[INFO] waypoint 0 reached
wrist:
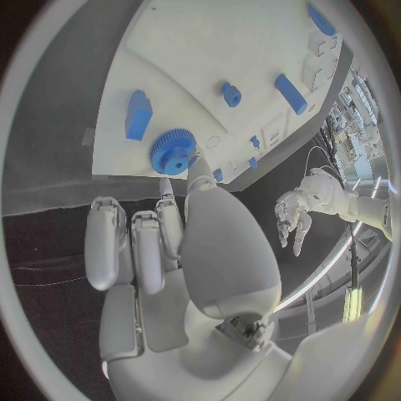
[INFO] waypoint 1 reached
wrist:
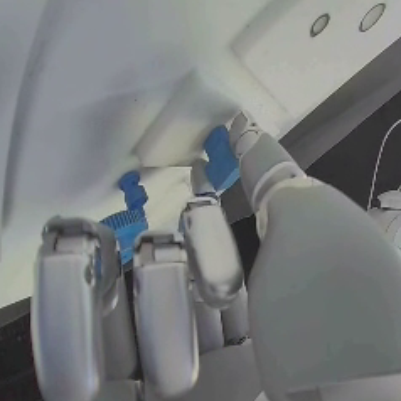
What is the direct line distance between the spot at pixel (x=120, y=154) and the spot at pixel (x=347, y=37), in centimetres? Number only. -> 14.7
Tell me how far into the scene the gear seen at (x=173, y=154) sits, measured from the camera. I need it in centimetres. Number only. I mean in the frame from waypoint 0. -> 11.5
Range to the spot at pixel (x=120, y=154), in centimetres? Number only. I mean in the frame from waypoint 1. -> 11.8
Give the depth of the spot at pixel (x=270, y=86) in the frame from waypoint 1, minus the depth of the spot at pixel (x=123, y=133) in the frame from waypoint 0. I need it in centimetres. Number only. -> 3.9
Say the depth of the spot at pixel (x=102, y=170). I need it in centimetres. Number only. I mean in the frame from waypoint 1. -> 11.9
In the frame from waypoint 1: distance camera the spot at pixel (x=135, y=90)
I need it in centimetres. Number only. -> 8.8
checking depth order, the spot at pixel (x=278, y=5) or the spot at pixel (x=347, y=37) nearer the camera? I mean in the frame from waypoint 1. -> spot at pixel (x=278, y=5)
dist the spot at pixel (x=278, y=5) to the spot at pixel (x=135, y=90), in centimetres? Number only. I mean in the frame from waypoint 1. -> 6.5
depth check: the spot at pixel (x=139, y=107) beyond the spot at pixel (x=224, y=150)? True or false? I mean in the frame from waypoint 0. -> False
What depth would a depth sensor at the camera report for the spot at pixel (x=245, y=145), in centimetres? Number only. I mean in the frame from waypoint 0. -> 20.9
